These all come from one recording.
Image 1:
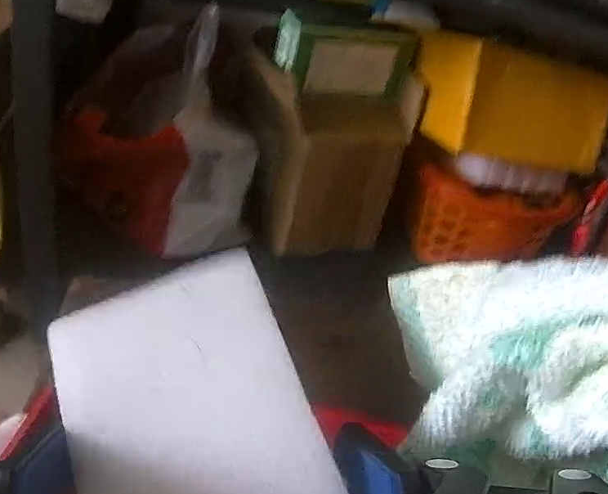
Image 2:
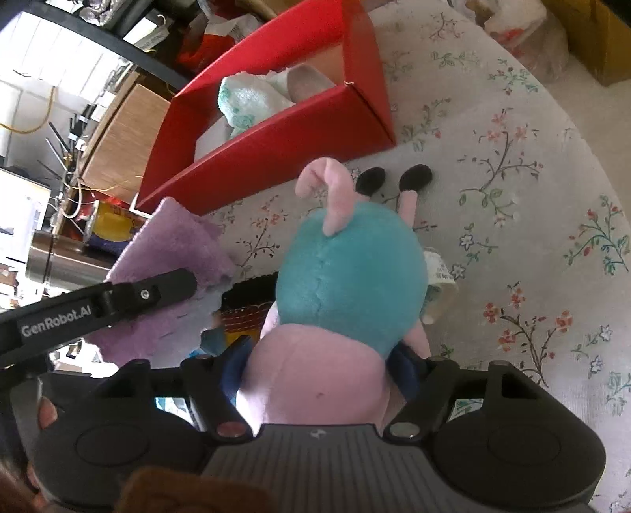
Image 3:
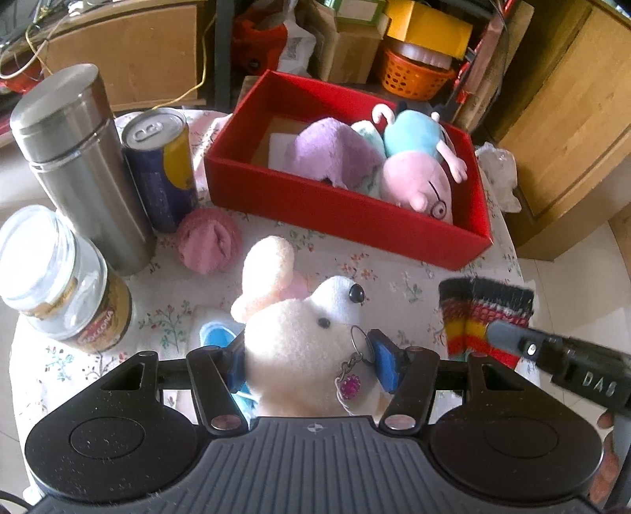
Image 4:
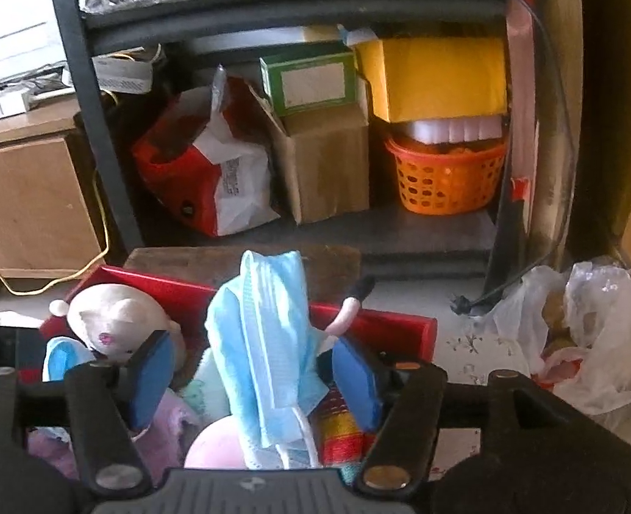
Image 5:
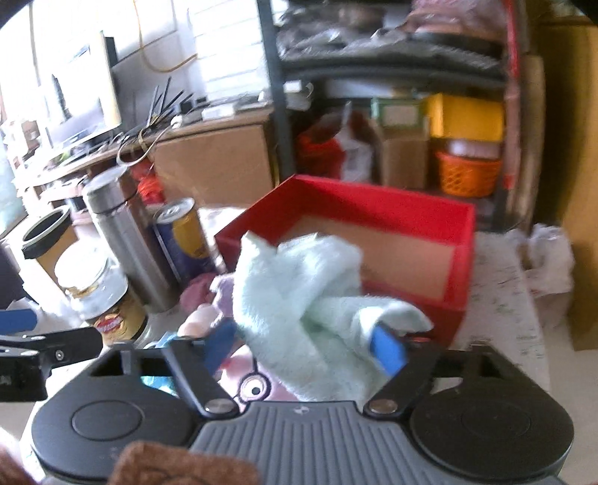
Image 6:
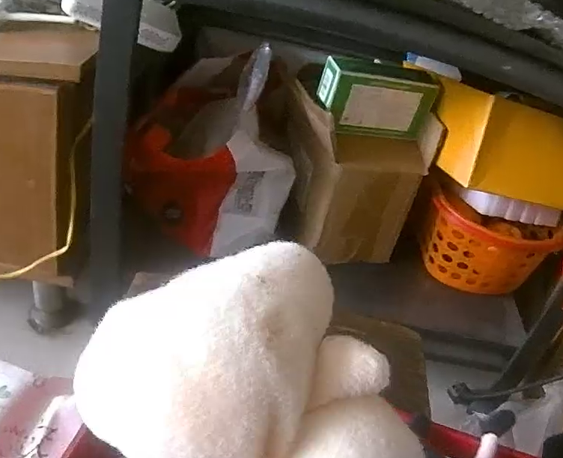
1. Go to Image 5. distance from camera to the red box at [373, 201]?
38.3 cm.
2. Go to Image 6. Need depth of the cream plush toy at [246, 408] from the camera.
11.2 cm.
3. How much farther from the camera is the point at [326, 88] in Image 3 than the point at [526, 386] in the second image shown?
26.0 cm.
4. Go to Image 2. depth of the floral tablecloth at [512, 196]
14.0 cm.
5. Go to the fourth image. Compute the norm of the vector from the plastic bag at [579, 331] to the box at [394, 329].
36.3 cm.
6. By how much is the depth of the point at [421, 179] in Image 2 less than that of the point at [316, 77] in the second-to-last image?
35.4 cm.
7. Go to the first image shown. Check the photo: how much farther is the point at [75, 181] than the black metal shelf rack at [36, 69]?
13.4 cm.
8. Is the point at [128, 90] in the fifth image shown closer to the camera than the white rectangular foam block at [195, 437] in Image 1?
No.
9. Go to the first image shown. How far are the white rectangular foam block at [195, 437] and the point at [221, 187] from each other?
52.4 cm.
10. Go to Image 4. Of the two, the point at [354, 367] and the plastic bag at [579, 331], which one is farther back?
The plastic bag at [579, 331].
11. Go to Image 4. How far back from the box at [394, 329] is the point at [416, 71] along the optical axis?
25.1 cm.
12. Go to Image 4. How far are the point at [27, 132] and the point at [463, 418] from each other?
66.2 cm.
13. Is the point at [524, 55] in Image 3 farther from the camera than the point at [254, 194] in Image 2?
Yes.
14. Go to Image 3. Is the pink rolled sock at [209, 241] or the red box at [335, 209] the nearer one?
The pink rolled sock.
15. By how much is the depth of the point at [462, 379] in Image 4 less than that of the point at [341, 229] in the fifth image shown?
8.3 cm.
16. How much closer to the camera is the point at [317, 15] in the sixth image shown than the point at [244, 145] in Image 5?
20.7 cm.
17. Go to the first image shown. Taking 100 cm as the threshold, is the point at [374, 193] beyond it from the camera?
No.
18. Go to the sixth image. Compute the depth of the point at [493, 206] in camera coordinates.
70.1 cm.
